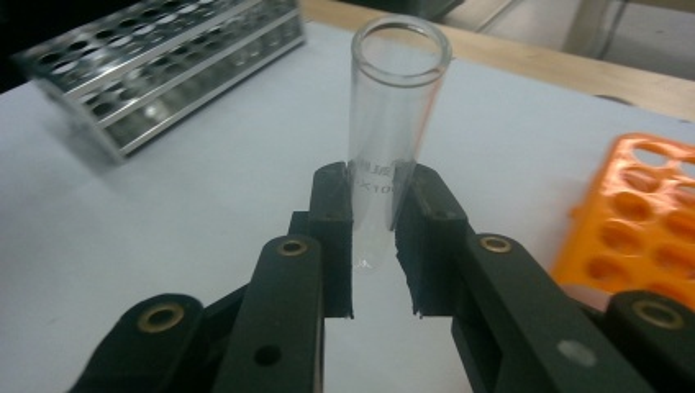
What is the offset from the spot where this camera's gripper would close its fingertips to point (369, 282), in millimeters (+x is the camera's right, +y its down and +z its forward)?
(5, 44, 106)

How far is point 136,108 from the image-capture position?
0.30m

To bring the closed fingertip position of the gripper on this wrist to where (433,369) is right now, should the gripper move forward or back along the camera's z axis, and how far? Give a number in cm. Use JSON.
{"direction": "forward", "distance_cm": 7.2}

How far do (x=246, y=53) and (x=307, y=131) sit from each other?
0.12m

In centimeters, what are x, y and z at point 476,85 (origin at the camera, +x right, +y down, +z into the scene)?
(12.4, -10.7, 33.8)

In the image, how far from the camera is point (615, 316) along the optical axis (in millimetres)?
62

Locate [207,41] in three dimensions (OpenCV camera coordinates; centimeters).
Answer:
(-13.0, -14.6, 33.0)

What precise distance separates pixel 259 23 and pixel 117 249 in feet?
0.83

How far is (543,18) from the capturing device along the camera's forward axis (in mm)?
1842

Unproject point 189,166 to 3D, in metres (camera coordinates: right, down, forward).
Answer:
(-0.132, -0.026, 0.298)

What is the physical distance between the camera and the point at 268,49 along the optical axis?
38.2cm

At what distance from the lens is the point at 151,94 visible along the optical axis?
300 mm

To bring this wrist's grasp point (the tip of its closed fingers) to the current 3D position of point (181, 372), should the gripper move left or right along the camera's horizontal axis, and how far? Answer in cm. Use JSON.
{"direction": "left", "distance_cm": 3.3}

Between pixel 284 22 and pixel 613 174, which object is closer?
pixel 613 174

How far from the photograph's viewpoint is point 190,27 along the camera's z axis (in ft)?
1.01

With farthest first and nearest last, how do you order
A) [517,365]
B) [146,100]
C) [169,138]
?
[169,138] → [146,100] → [517,365]

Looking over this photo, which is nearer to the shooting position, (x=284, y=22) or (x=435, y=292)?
(x=435, y=292)

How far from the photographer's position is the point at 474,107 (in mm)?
318

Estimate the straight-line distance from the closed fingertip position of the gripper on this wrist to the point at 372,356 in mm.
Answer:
111

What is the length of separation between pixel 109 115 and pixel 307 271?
292mm

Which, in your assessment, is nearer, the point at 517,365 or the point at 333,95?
the point at 517,365

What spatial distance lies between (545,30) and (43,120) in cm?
205.2

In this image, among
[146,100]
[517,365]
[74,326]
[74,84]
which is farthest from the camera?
[146,100]

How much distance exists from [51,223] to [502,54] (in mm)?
463

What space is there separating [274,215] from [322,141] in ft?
0.27

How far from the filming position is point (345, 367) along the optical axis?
189mm

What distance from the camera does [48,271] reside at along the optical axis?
0.24 m
